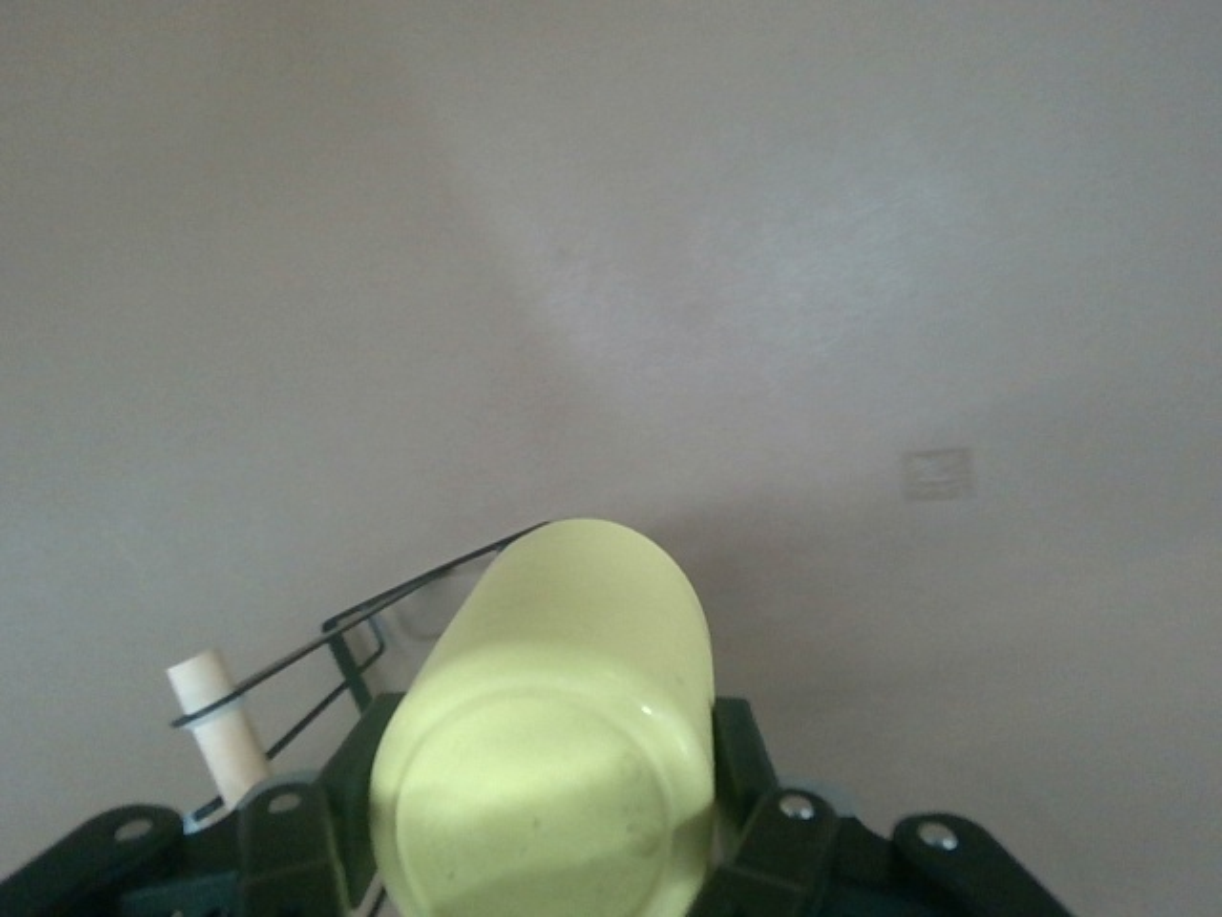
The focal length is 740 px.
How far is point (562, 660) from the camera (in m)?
0.114
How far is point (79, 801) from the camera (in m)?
0.419
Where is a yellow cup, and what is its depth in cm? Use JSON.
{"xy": [541, 788], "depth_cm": 11.2}
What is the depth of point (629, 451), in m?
0.355
